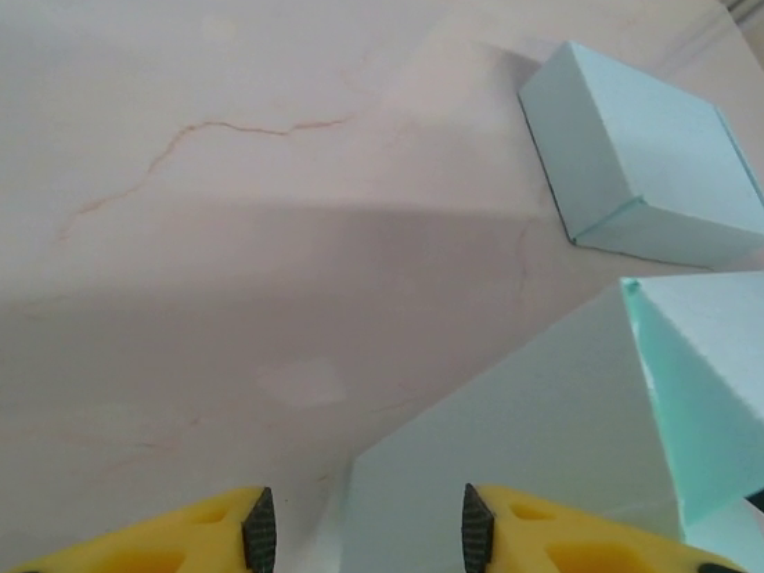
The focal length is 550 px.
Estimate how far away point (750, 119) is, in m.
0.532
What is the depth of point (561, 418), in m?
0.107
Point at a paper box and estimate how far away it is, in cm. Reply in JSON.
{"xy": [651, 176], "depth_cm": 26.9}
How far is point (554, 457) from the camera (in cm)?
10.5
